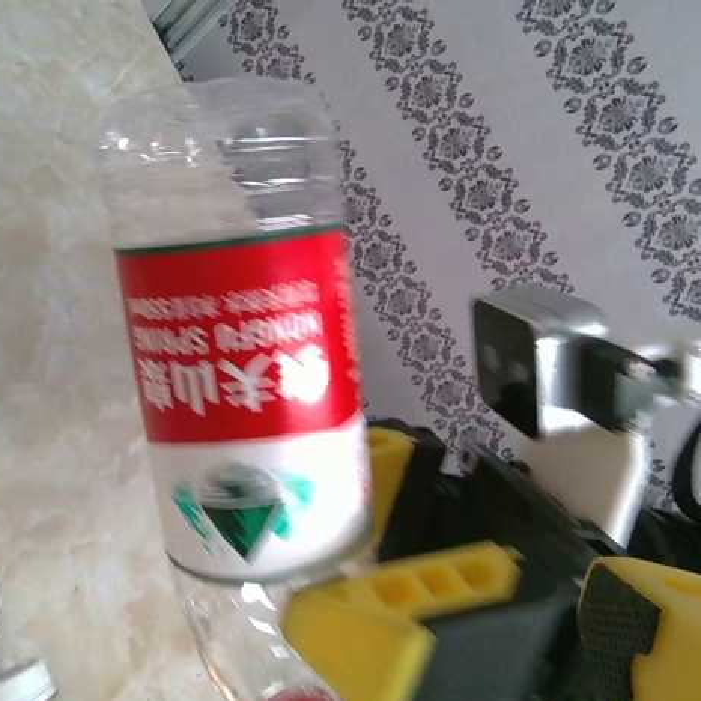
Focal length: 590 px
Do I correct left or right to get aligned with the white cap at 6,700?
Left
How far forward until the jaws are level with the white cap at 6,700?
3.7 inches
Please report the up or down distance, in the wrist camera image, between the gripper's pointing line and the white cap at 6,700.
Down: 6.7 inches
